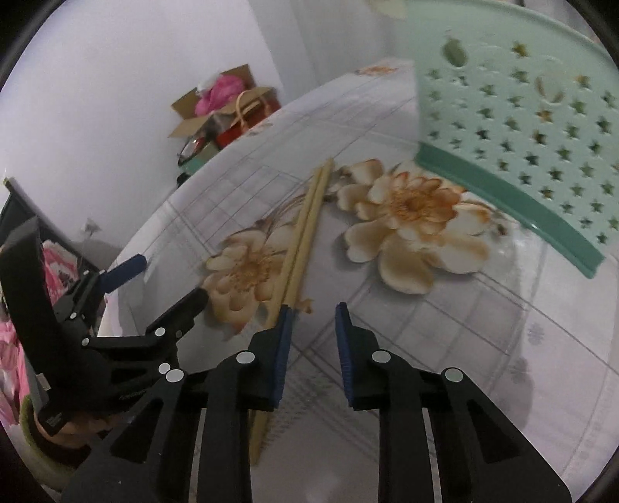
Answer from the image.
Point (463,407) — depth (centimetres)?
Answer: That's 4.8 cm.
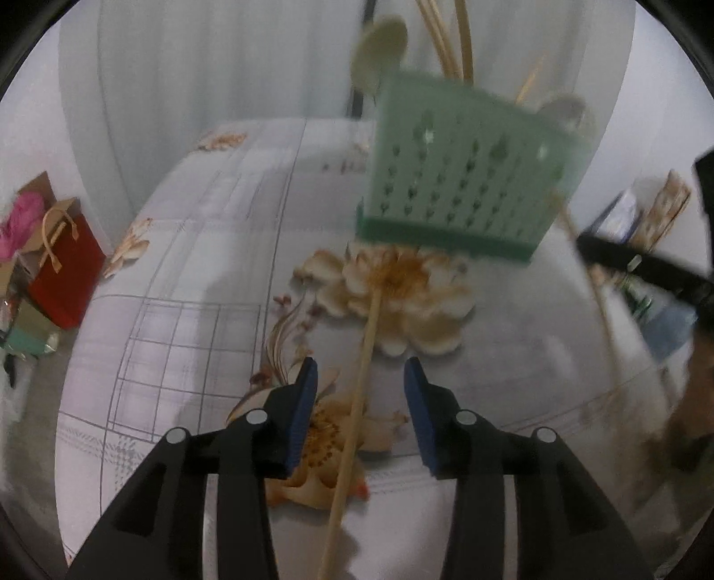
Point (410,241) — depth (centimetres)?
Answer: That's 23.8 cm.
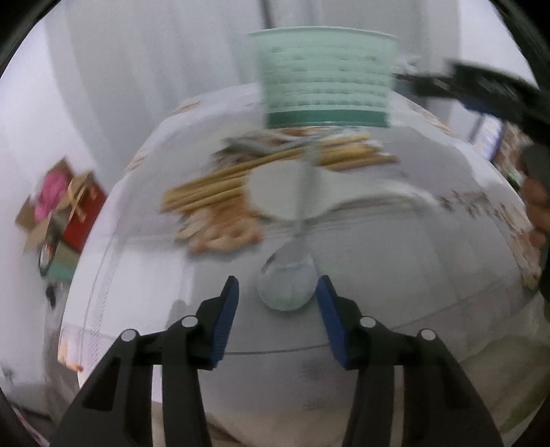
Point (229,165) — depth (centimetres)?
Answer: That's 21.1 cm.
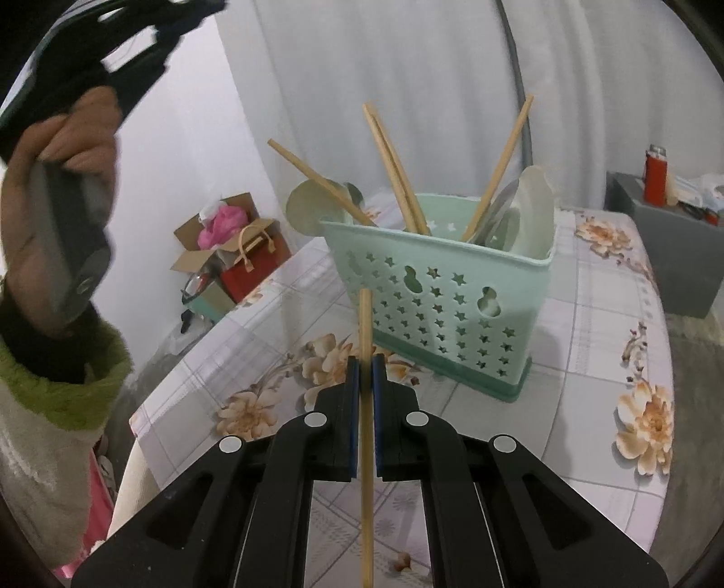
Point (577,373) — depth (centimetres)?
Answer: That's 19.0 cm.
